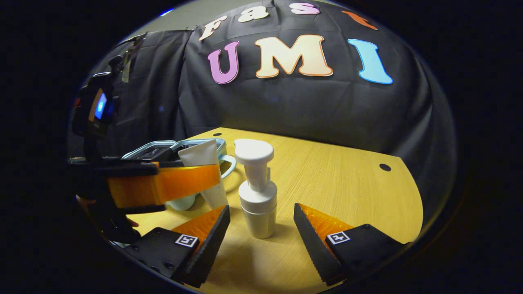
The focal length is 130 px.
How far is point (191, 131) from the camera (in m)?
1.02
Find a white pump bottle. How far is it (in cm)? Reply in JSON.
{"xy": [257, 192], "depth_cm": 13.5}
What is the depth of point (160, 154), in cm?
38.2
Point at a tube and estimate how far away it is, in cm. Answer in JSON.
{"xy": [202, 156], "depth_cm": 17.2}
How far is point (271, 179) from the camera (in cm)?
35.6
